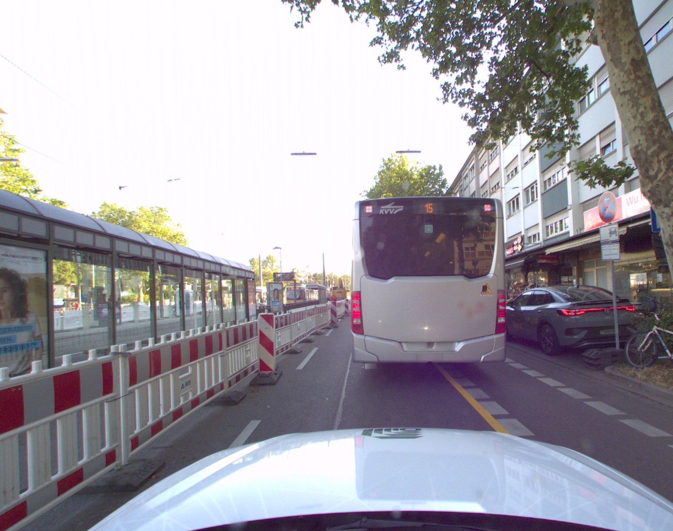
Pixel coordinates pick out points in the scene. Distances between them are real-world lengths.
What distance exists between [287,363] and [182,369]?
3.89 meters

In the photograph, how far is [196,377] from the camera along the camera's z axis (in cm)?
462

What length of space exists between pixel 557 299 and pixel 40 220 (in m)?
9.45

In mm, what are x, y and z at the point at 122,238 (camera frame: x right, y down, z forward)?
(-4028, -480, 7729)

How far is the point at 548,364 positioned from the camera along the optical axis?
22.7 ft

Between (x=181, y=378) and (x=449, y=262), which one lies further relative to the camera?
(x=449, y=262)

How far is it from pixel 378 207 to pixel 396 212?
0.30 m

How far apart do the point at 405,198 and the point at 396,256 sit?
3.17 feet

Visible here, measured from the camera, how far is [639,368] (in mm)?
5352

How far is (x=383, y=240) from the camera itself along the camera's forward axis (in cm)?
584

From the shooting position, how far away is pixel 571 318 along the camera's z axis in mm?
7082

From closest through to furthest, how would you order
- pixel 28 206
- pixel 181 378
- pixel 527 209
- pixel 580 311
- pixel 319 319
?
pixel 181 378
pixel 28 206
pixel 580 311
pixel 319 319
pixel 527 209

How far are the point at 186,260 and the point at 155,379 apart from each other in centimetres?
718

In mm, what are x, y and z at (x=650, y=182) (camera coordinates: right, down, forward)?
(4566, -1215, 4784)

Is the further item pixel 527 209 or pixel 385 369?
pixel 527 209

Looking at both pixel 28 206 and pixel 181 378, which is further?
pixel 28 206

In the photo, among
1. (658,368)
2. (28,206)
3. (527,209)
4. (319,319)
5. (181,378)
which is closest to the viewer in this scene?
(181,378)

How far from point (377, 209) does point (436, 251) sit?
1.18m

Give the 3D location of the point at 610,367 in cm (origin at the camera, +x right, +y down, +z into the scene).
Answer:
(491, 178, 579)

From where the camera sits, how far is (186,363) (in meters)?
4.36

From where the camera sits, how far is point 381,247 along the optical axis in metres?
5.83

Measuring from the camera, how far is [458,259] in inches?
223

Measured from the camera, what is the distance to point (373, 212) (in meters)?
5.88
